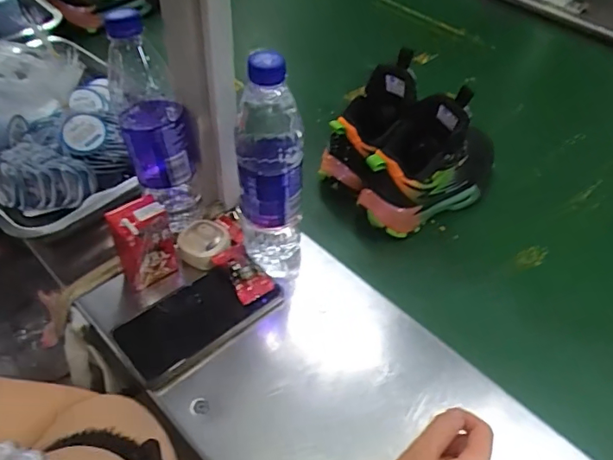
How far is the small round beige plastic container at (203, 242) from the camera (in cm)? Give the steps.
Endpoints: (220, 223), (187, 264)
True size ~ 5.7 cm
Apparent size = sqrt((220 - 187)**2 + (264 - 223)**2) = 53 px
Focal length ~ 530 px
Depth = focal length * true size / apparent size = 530 * 5.7 / 53 = 57.0 cm
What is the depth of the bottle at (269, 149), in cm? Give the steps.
Endpoints: (271, 50), (271, 277)
True size ~ 21.6 cm
Apparent size = 277 - 50 = 227 px
Depth = focal length * true size / apparent size = 530 * 21.6 / 227 = 50.4 cm
